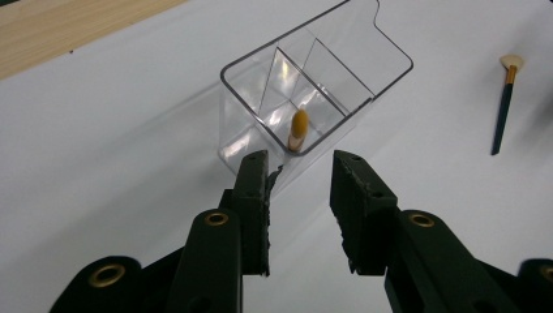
**At what distance from the camera does the point at [431, 106] appear?**
30.2 centimeters

**At what distance from the camera does the point at [174, 136] appear?**
23.1 centimeters

**At what distance from the camera does the point at [127, 198] appear?**
20.5 centimeters

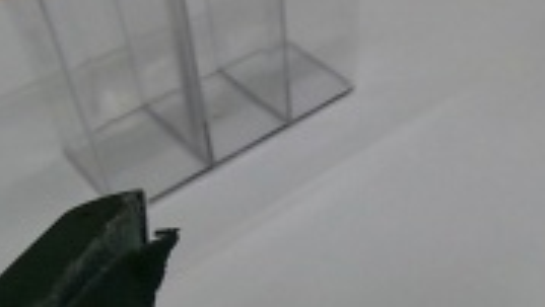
**At what distance from the camera does the point at [513, 144] appear?**
27.9 centimeters

**At what distance from the camera does the point at [537, 247] appear?**
23.6 centimeters

**At what distance from the camera does the point at [525, 138] appear?**
28.1 centimeters

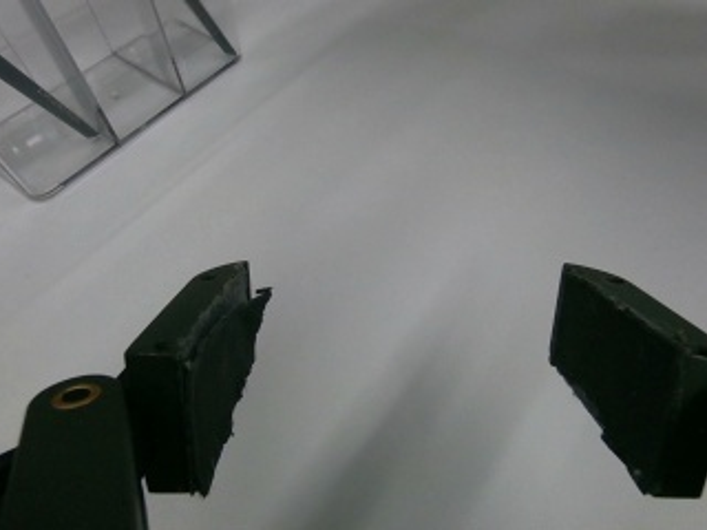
**At what distance from the camera does the point at [515, 473] appear?**
14.8 centimeters

**At what distance from the camera does the point at [115, 294] appear?**
18.1 centimeters

**At what distance from the camera does the point at [655, 336] appear?**
7.0 centimeters

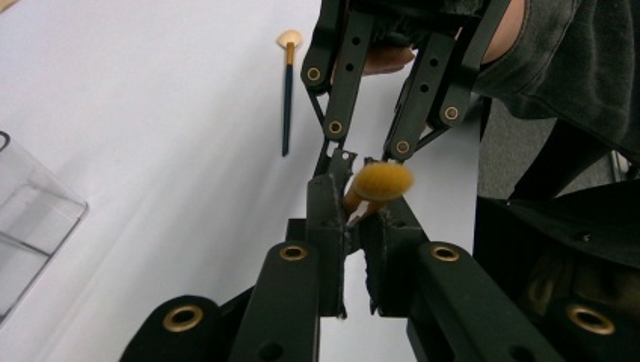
**At what distance from the camera does the point at [426, 26] appear?**
13.3 centimeters

**At what distance from the camera does the point at [337, 281] appear?**
8.0 centimeters

**At what distance from the camera does the point at [384, 270] appear?**
7.9 centimeters

